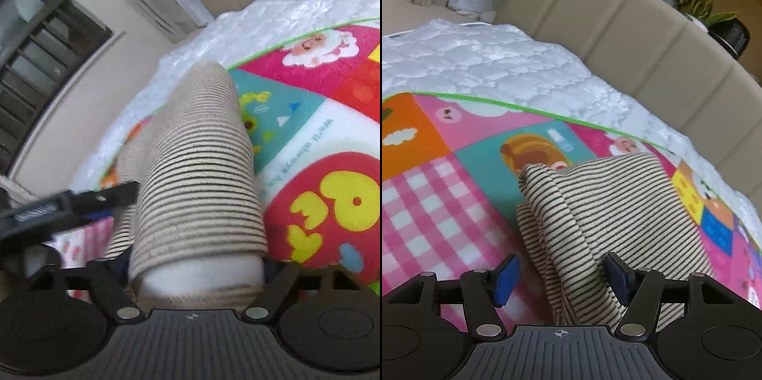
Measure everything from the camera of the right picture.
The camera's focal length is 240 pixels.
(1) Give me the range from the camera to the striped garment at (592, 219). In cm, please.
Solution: Depth: 14.8 cm.
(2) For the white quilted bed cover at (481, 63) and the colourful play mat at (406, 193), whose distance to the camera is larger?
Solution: Farther: the white quilted bed cover
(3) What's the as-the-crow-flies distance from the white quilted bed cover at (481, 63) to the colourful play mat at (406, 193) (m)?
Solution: Looks like 0.333 m.
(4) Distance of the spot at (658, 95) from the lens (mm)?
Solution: 675 mm, roughly.
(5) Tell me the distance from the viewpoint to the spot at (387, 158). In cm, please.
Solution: About 17.7 cm from the camera.
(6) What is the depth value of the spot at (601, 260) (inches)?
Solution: I'd estimate 5.3 in.
